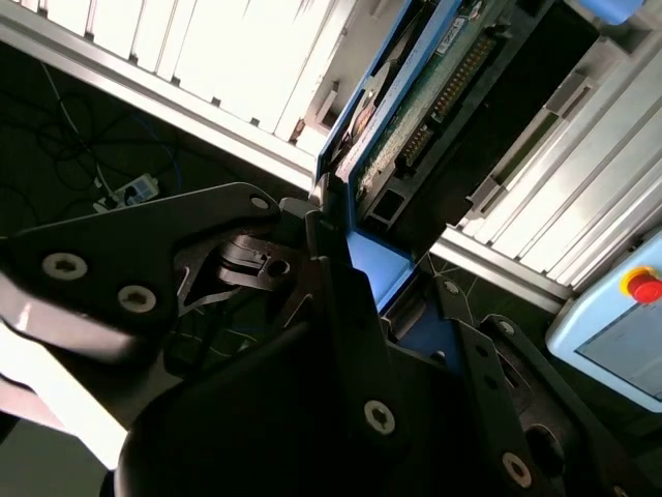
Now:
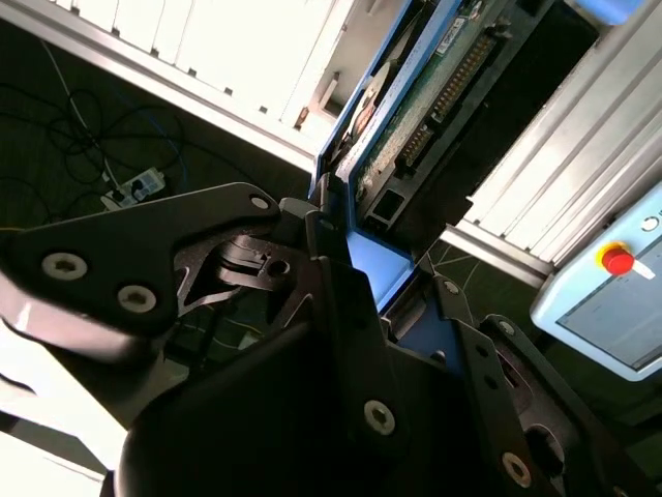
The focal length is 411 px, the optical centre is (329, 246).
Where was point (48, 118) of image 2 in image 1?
[37, 123]
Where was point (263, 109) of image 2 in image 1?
[255, 121]
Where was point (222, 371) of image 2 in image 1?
on the gripper
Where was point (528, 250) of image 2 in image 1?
[544, 273]
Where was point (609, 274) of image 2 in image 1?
[635, 301]
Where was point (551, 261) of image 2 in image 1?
[570, 285]
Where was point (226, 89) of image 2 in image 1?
[213, 99]
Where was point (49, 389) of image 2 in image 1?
on the gripper
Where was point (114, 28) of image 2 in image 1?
[87, 32]
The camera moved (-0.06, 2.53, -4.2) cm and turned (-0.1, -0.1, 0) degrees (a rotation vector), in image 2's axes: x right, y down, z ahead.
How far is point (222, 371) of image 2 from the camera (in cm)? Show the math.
Match in image 1: it moves with the camera, so can't triangulate
Depth by eye ≈ 6.8 cm
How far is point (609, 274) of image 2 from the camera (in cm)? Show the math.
Match in image 1: (635, 301)
Lens distortion: small
Corrected for the turn = (635, 301) rotated by (0.1, 0.1, 0) degrees = (636, 300)
Shift in x = 636 − 609 = 27 px
Pixels from centre = 636 − 329 = 307 px
Depth = (focal length × move right − pixels from centre × move ahead) ÷ shift = (411 × (-0.06) − 307 × (-4.2)) ÷ 27 = (-24.66 − (-1289.4)) ÷ 27 = 1264.74 ÷ 27 = 46.8 cm
